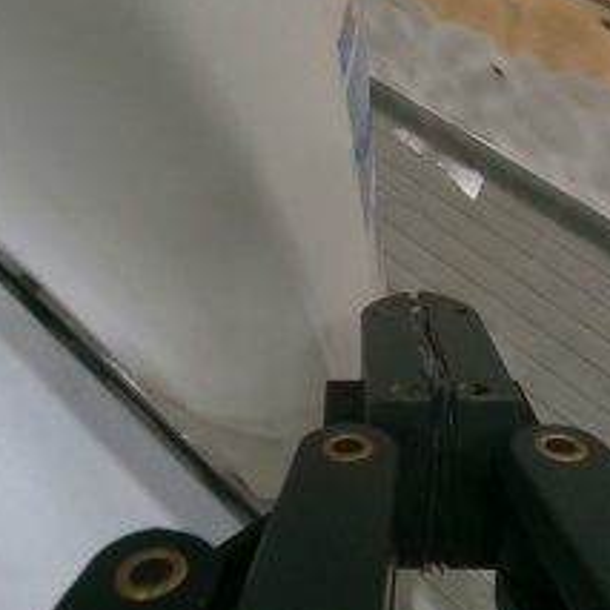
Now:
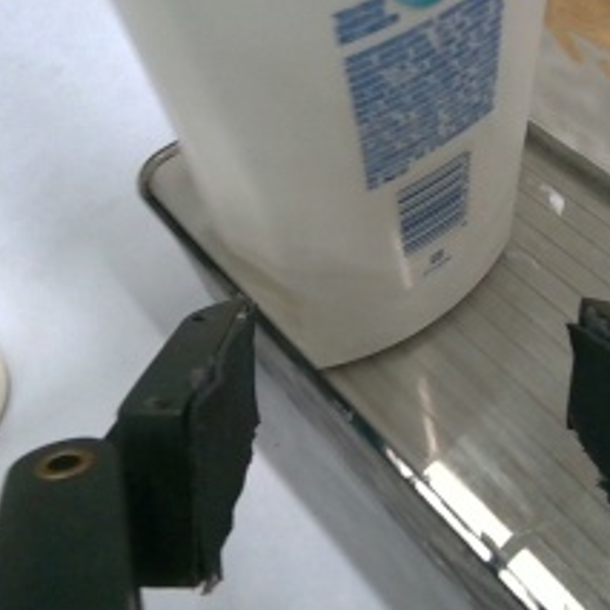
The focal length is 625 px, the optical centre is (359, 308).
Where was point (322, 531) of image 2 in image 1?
[121, 468]
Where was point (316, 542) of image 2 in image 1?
[115, 480]
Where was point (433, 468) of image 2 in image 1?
hidden
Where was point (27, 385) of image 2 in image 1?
out of view
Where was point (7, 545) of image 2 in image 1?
on the gripper
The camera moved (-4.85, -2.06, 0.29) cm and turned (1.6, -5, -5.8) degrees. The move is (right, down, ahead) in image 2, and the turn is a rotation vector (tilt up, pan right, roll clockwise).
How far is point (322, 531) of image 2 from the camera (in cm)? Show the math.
Match in image 1: (121, 468)
Lens distortion: small
Without the rotation = (121, 468) rotated by (-1.6, 5, 5.8) degrees = (165, 460)
Disparity in x = 165 - 322 = -157 px
Pixels from centre = 165 - 359 = -194 px
Depth = (focal length * move right - pixels from centre * move ahead) / disparity = (625 * (-4.85) - (-194) * 0.29) / (-157) = (-3031.25 - (-56.26)) / (-157) = -2974.99 / (-157) = 18.9 cm
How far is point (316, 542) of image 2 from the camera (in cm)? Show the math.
Match in image 1: (115, 480)
Lens distortion: small
Without the rotation = (115, 480) rotated by (-1.6, 5, 5.8) degrees = (158, 471)
Disparity in x = 158 - 316 = -158 px
Pixels from centre = 158 - 359 = -201 px
Depth = (focal length * move right - pixels from centre * move ahead) / disparity = (625 * (-4.85) - (-201) * 0.29) / (-158) = (-3031.25 - (-58.29)) / (-158) = -2972.96 / (-158) = 18.8 cm
